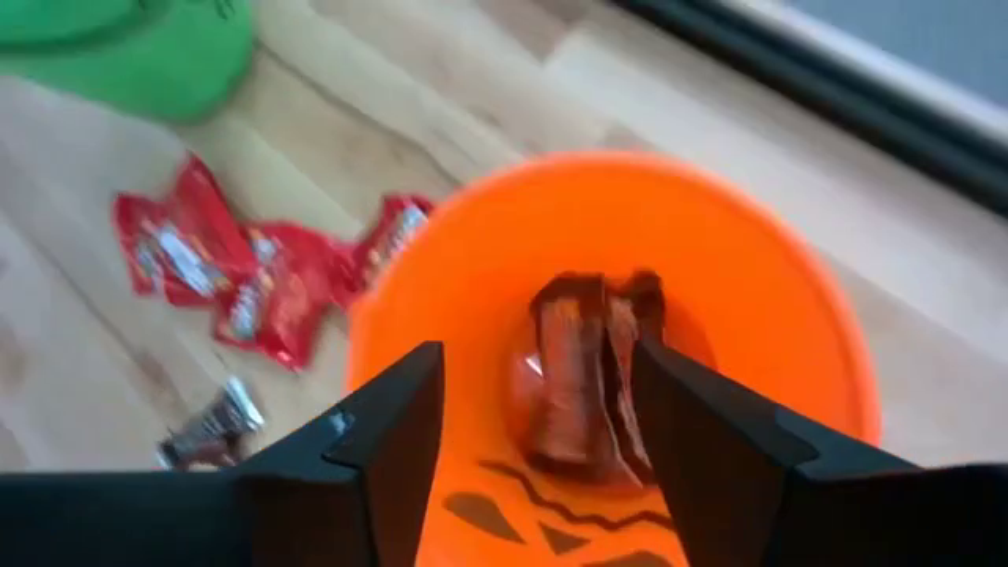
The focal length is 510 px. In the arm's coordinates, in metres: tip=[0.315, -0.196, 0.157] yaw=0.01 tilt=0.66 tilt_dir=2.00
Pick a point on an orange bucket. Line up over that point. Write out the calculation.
Orange bucket: at (610, 213)
Where the gripper would land: (611, 385)
Gap right in the picture: about 0.008 m
Gap up in the picture: about 0.057 m
Picture right, in the arm's axes = (cos(yaw), sin(yaw)) = (cos(0.01), sin(0.01)) = (1.000, 0.010)
Picture up, in the arm's axes = (-sin(yaw), cos(yaw)) = (-0.010, 1.000)
Move = gap right * picture right + gap up * picture up = 0.008 * (1.000, 0.010) + 0.057 * (-0.010, 1.000) = (0.007, 0.057) m
New position = tip + move = (0.315, -0.196) + (0.007, 0.057) = (0.322, -0.139) m
Length of the move = sqrt(0.007^2 + 0.057^2) = 0.057 m
Lined up before moving (within 0.02 m)? 0.057 >= 0.02, so no
